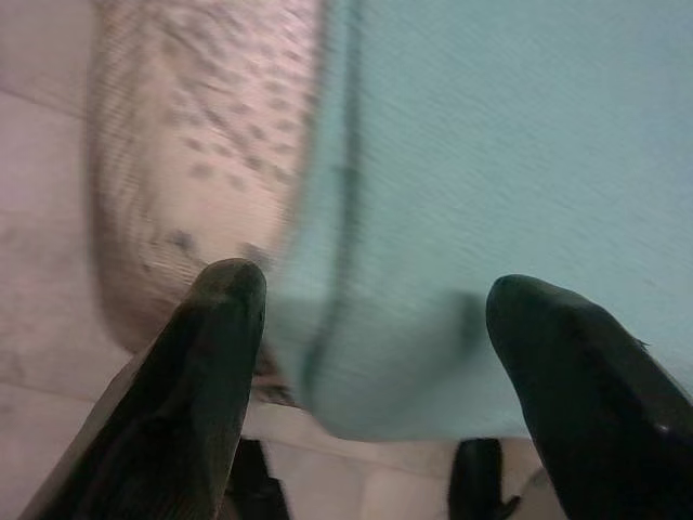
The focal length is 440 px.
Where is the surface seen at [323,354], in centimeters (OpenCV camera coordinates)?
(-0.6, 2.2, 9.9)

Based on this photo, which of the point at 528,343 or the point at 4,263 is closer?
the point at 528,343

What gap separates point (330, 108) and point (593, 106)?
0.076 metres

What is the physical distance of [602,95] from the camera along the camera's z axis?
0.124m

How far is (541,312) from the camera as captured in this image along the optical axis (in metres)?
0.083

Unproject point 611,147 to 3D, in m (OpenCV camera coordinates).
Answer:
(0.073, -0.031, 0.122)

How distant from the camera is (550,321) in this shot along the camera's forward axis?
0.079 metres

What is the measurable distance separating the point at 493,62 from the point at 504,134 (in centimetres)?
2.0

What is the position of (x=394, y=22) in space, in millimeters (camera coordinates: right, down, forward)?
(11, -58, 106)

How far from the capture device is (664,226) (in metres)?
0.124

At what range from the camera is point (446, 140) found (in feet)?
0.351

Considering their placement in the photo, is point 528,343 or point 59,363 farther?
point 59,363

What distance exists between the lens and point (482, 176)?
109mm

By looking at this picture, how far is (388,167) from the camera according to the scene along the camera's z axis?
10.1 cm

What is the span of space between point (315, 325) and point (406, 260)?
0.99 inches

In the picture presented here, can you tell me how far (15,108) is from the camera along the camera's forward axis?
486mm

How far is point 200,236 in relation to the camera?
0.098 meters

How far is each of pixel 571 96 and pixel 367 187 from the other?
0.221ft

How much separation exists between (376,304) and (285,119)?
0.048 m

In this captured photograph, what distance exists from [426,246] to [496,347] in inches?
1.12

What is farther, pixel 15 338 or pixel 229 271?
pixel 15 338
